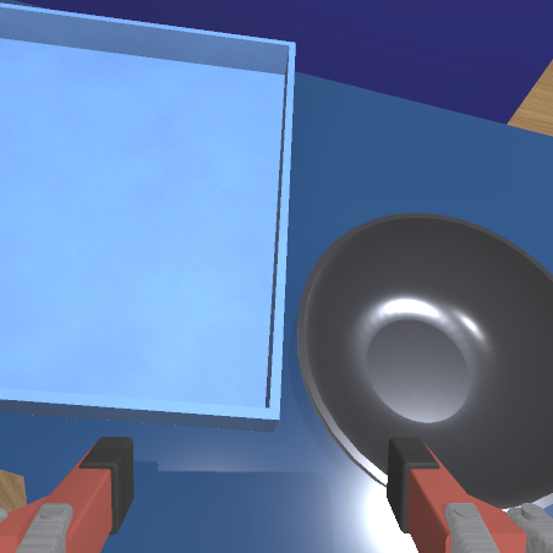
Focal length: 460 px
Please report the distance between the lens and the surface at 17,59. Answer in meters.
0.307 meters
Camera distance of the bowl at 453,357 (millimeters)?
236 millimeters
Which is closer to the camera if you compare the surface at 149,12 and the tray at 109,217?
The tray at 109,217
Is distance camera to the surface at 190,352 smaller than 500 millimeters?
Yep
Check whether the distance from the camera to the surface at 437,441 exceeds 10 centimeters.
Yep
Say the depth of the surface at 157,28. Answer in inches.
12.0 inches
